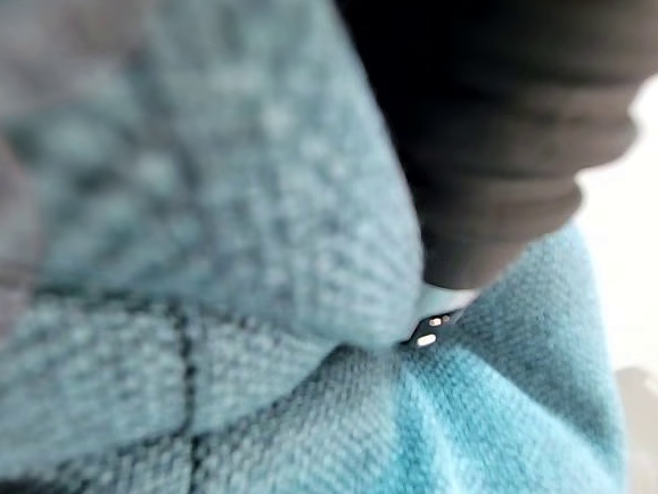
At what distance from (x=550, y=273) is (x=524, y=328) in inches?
0.59

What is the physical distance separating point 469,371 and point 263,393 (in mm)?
52

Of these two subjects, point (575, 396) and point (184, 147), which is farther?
point (575, 396)

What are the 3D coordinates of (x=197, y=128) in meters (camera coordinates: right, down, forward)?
(-0.016, -0.015, 0.042)

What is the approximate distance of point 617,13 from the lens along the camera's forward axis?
0.043 meters

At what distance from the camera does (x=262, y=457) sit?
0.063 m

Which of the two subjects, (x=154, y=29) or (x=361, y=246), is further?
(x=361, y=246)

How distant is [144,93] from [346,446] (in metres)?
0.070

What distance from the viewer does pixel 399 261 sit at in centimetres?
6.9

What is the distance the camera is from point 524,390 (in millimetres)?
88

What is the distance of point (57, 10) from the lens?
36 mm

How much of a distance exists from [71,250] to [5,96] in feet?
0.059

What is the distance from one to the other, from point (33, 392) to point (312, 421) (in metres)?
0.046

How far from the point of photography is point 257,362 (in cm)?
6.1

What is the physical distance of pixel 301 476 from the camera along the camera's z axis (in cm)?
6.5

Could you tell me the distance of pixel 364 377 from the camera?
77mm

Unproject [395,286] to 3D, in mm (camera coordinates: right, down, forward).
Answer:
(14, 8, 71)

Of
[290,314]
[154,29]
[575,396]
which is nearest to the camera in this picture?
[154,29]

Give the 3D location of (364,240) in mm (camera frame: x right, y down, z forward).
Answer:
(6, -1, 61)

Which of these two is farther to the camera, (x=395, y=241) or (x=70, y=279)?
(x=395, y=241)

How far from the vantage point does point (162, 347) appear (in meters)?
0.050

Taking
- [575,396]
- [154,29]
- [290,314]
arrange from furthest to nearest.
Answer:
[575,396]
[290,314]
[154,29]

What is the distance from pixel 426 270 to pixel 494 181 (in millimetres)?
24
